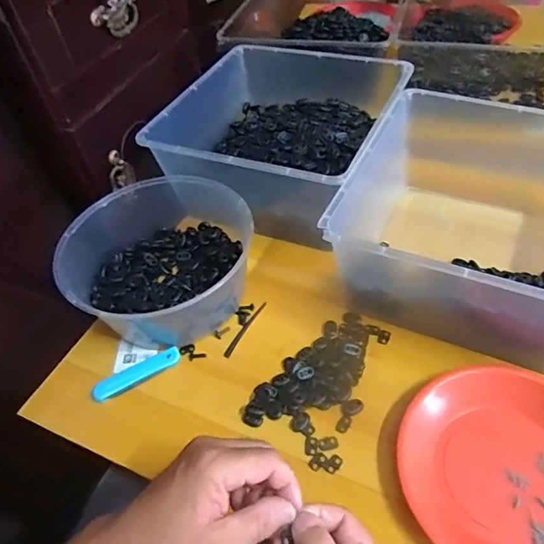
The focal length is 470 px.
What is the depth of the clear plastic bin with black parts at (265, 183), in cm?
71.2
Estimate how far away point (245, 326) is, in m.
0.574
